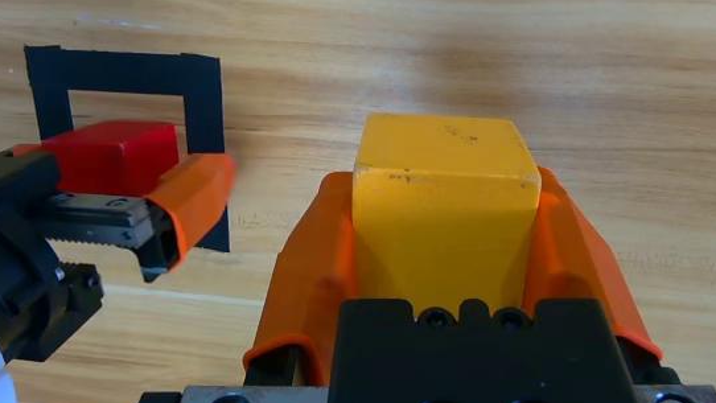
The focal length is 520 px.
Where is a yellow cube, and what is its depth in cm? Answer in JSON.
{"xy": [445, 185], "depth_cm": 11.5}
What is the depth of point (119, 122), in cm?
25.4
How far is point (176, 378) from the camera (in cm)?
30.2
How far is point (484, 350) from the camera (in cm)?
7.4
